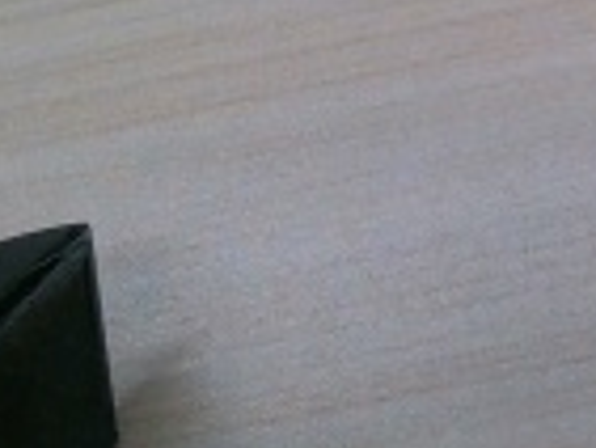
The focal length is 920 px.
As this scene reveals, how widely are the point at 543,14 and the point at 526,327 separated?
43mm

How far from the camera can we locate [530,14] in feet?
0.386

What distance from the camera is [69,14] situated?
130mm

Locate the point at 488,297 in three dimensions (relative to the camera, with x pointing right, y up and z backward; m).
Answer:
(0.022, -0.008, -0.102)

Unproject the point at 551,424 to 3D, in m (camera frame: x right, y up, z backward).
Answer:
(0.027, -0.022, -0.095)

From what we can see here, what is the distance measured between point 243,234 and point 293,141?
1.4cm

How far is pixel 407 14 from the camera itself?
0.121 meters

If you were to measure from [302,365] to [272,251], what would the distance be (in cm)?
1.4

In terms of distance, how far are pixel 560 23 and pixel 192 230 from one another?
5.4 cm

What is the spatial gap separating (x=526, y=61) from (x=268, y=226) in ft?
0.127

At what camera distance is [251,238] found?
111mm

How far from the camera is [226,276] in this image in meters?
0.110

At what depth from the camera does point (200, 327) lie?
0.108 metres

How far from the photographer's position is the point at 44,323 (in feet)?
0.266

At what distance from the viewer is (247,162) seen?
0.379 ft

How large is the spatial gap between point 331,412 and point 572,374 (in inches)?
1.05

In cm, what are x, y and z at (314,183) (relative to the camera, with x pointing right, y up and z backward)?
(0.3, 0.5, -11.3)

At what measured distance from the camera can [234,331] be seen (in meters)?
0.107
